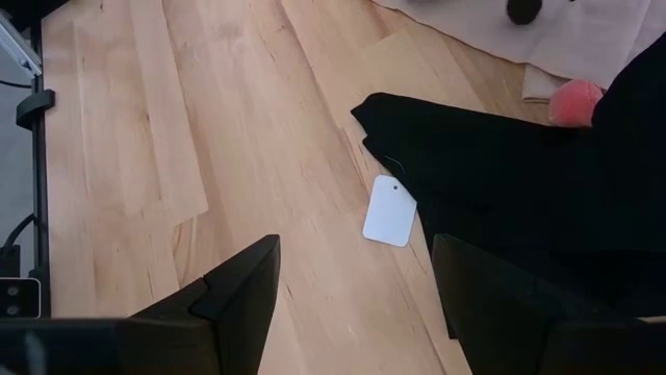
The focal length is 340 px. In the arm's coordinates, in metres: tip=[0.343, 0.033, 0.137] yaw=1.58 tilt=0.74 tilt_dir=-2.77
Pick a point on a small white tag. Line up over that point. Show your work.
Small white tag: pixel (391, 208)
Where the gripper would land: (409, 280)
Error right in the picture ≈ -0.010 m
Error up in the picture ≈ 0.054 m
Picture right, in the arm's axes = (cos(yaw), sin(yaw)) = (cos(1.58), sin(1.58)) = (-0.009, 1.000)
Picture up, in the arm's axes = (-sin(yaw), cos(yaw)) = (-1.000, -0.009)
Move = error right * picture right + error up * picture up = -0.010 * (-0.009, 1.000) + 0.054 * (-1.000, -0.009) = (-0.054, -0.010) m
Target = tip + move = (0.343, 0.033) + (-0.054, -0.010) = (0.289, 0.023) m
Length of the move = sqrt((-0.054)^2 + (-0.010)^2) = 0.055 m
Lined up before the move (within 0.02 m)? 0.055 >= 0.02, so no
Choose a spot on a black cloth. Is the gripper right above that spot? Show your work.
Black cloth: pixel (544, 193)
Where the gripper would land: (409, 280)
Error right in the picture ≈ 0.097 m
Error up in the picture ≈ 0.055 m
Picture right, in the arm's axes = (cos(yaw), sin(yaw)) = (cos(1.58), sin(1.58)) = (-0.009, 1.000)
Picture up, in the arm's axes = (-sin(yaw), cos(yaw)) = (-1.000, -0.009)
Move = error right * picture right + error up * picture up = 0.097 * (-0.009, 1.000) + 0.055 * (-1.000, -0.009) = (-0.056, 0.097) m
Target = tip + move = (0.343, 0.033) + (-0.056, 0.097) = (0.287, 0.130) m
Length of the move = sqrt((-0.056)^2 + 0.097^2) = 0.112 m
Lined up (within 0.02 m)? 0.112 >= 0.02, so no
